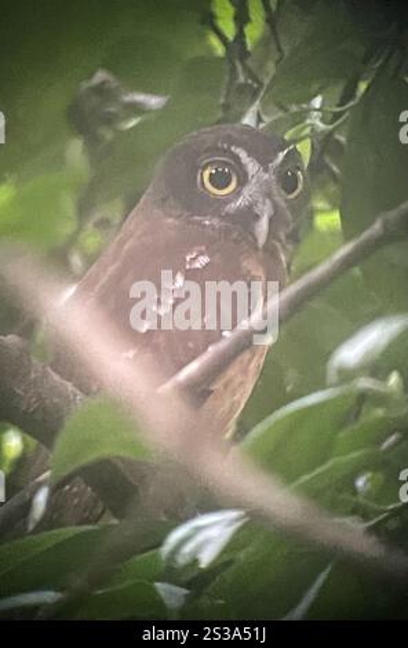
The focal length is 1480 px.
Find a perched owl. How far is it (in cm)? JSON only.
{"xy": [200, 246], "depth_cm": 77.6}
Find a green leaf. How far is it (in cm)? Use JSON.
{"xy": [303, 430], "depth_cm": 63.3}
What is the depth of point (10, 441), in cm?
75.7
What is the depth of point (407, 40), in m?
0.74
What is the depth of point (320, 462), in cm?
64.7
